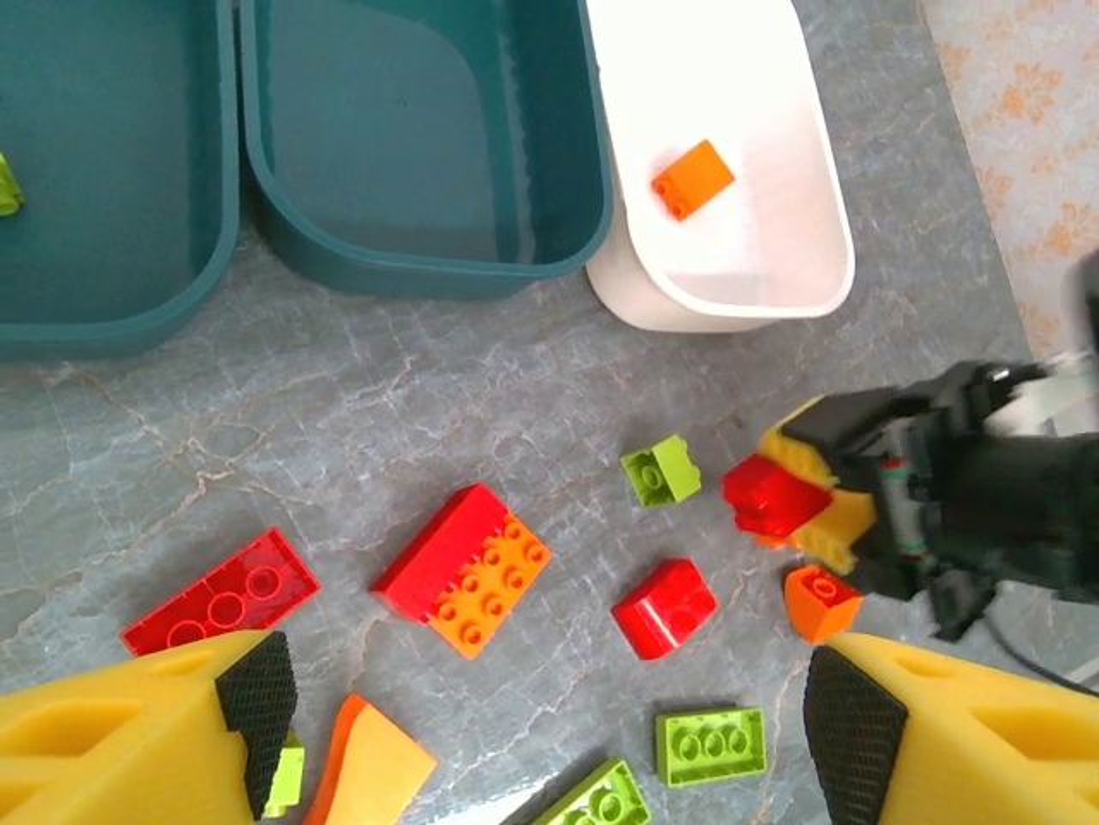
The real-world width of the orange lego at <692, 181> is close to 4 cm.
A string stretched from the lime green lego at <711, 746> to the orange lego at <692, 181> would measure 32 cm.
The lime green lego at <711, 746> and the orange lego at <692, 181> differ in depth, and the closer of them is the lime green lego.
